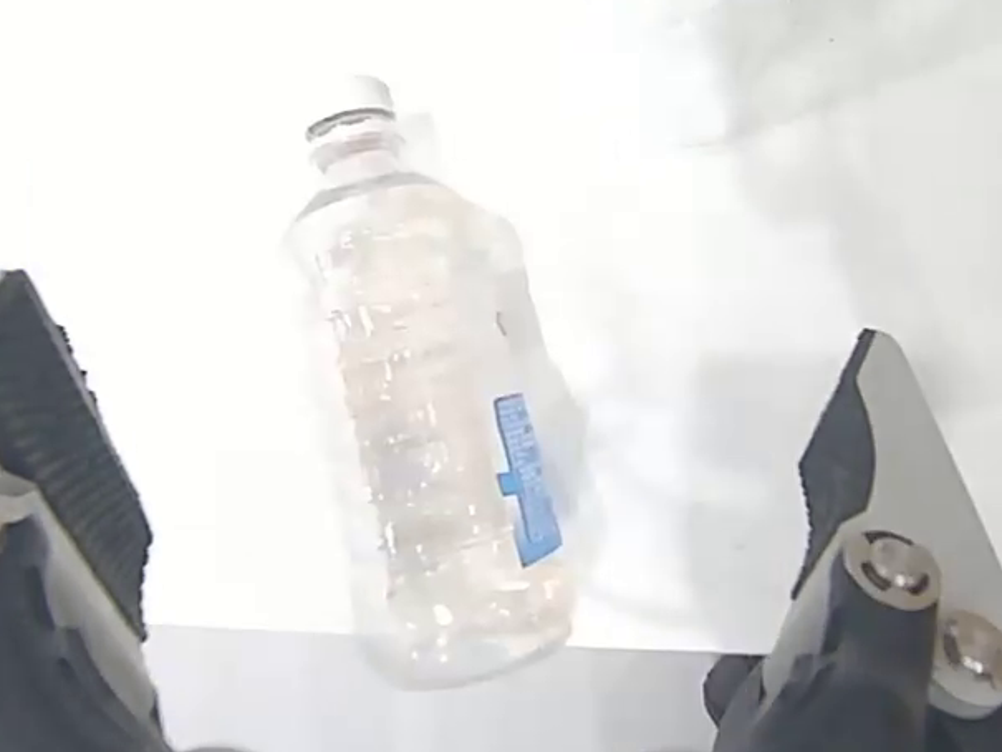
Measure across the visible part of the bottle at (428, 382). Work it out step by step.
Real span ≈ 17.7 cm
Edges: (374, 79), (481, 676)
Apparent span = √((481 − 374)² + (676 − 79)²) = 607 px
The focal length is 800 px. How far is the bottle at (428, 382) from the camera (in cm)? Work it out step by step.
Depth = focal length × real span / apparent span = 800 × 17.7 / 607 = 23.3 cm
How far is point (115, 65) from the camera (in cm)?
32.1
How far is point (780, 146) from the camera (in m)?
0.256
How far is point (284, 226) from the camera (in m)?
0.299
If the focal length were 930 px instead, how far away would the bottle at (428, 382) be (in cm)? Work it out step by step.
Depth = focal length × real span / apparent span = 930 × 17.7 / 607 = 27.1 cm
